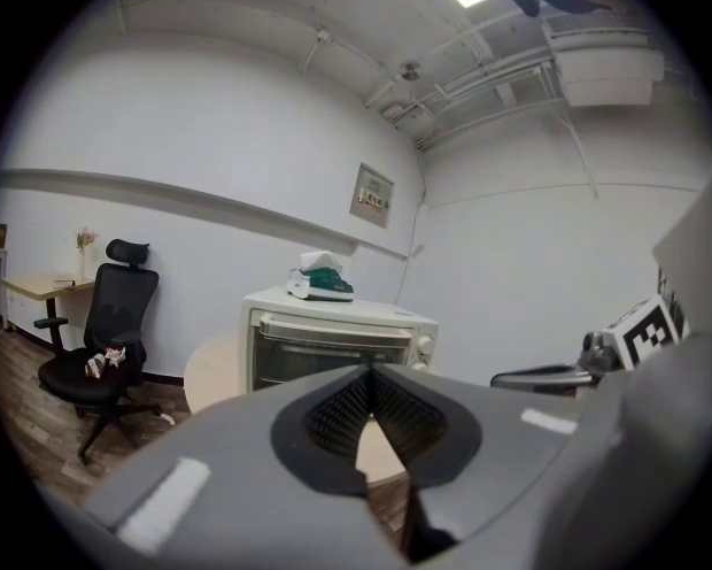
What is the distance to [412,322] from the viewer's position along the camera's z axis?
1.166 ft

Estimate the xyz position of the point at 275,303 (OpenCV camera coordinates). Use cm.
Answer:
(-14.2, 3.3, 28.9)

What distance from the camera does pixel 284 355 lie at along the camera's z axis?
18.68 inches

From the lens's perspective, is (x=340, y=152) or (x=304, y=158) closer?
(x=304, y=158)

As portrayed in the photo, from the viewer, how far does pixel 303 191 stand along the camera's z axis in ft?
3.913

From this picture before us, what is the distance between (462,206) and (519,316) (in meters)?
1.163

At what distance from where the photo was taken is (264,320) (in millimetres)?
254

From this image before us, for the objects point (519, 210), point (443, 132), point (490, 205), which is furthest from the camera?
point (443, 132)

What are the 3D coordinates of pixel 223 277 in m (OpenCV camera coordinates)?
(-0.941, -0.051, 1.068)

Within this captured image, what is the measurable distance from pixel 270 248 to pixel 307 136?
968 mm

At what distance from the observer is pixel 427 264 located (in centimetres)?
171.3

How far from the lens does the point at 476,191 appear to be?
4.485 ft

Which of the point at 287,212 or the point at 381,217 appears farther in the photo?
the point at 381,217

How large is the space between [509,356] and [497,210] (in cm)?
122.3

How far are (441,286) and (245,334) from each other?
1.628 metres

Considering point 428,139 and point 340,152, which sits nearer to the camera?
point 340,152

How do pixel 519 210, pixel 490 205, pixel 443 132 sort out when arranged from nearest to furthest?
pixel 519 210 → pixel 490 205 → pixel 443 132

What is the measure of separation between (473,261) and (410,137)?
1.782m

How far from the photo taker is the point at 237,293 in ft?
3.719

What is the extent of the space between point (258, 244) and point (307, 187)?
22.03 inches

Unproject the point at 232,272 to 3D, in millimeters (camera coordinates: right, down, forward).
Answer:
(-885, -84, 1101)

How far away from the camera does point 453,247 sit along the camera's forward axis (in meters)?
1.513

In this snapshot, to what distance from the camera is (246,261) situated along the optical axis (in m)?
1.147
